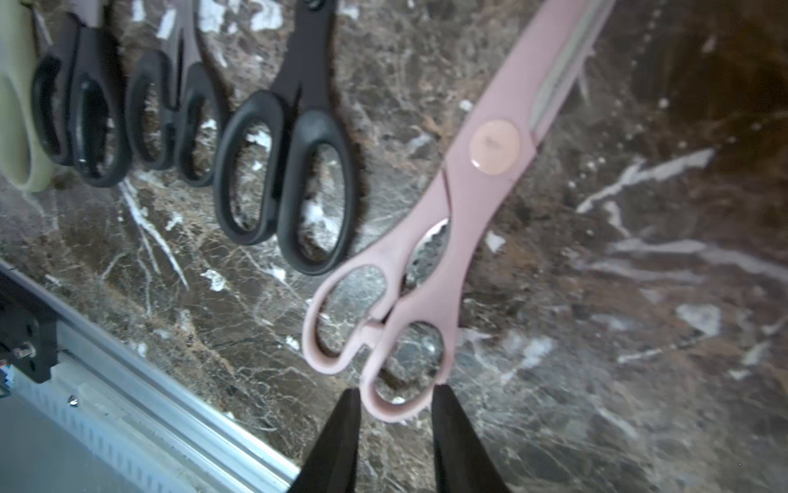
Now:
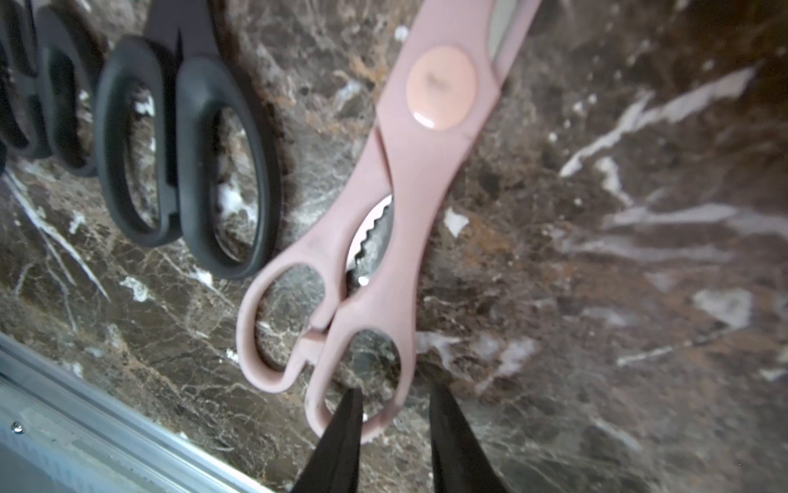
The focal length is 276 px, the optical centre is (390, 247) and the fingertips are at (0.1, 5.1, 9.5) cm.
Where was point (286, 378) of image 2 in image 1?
[341, 362]
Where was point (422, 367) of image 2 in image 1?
[457, 358]
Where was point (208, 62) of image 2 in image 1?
[322, 113]
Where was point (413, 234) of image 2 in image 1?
[463, 249]
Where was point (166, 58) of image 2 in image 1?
[286, 107]
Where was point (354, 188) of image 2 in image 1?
[420, 211]
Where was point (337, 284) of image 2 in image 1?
[397, 284]
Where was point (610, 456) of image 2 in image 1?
[612, 442]
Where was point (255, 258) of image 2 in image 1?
[333, 259]
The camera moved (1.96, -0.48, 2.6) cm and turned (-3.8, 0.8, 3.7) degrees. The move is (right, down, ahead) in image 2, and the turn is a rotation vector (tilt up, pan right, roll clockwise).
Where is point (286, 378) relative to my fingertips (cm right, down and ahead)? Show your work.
Same point in image 1: (341, 362)
Lens distortion: small
With the camera's turn undone = (341, 362) rotated by (3.8, -0.8, -3.7) degrees = (345, 344)
Parallax in x = 345 − 286 = 59 px
Pixels from centre = 345 − 390 = -45 px
Depth = (focal length × move right − pixels from centre × move ahead) ÷ parallax = (276 × 1.96 − (-45) × 2.6) ÷ 59 = (540.96 − (-117)) ÷ 59 = 657.96 ÷ 59 = 11.2 cm
Right of the camera ≈ -4.2 cm
Down from the camera ≈ 5.0 cm
From the fingertips = (right, down, depth) − fingertips = (-4.2, 5.0, 11.2) − (0.1, 5.1, 9.5) = (-4.3, -0.1, 1.7) cm
If I closed now, would that point be between the fingertips? no
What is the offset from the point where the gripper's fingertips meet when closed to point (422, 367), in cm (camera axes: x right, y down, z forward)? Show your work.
Same point in image 1: (457, 358)
Lens distortion: small
With the camera's turn undone = (457, 358) rotated by (3.8, -0.8, -3.7) degrees = (458, 333)
Parallax in x = 458 − 422 = 36 px
Pixels from centre = 458 − 390 = 68 px
Depth = (focal length × move right − pixels from centre × move ahead) ÷ parallax = (276 × 1.96 − 68 × 2.6) ÷ 36 = (540.96 − 176.8) ÷ 36 = 364.16 ÷ 36 = 10.1 cm
Right of the camera ≈ 1.2 cm
Down from the camera ≈ 4.1 cm
From the fingertips = (right, down, depth) − fingertips = (1.2, 4.1, 10.1) − (0.1, 5.1, 9.5) = (1.1, -1.0, 0.6) cm
If I closed now, would that point be between the fingertips? maybe
